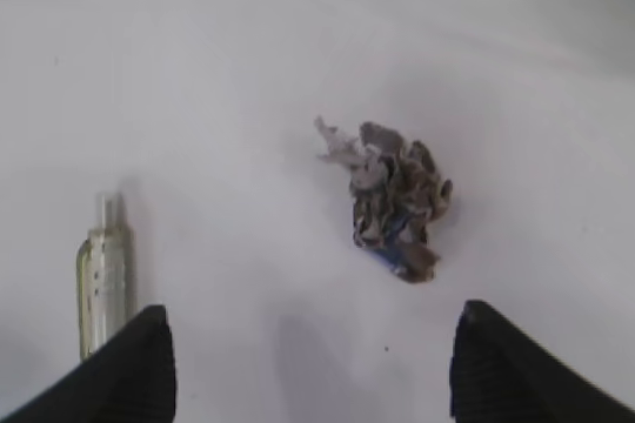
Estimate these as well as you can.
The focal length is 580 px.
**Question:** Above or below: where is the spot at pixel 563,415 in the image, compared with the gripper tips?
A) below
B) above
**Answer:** A

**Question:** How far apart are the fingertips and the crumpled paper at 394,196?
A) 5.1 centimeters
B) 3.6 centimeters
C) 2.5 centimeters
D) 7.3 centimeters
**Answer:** A

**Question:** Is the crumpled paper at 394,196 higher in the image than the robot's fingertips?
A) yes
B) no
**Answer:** A

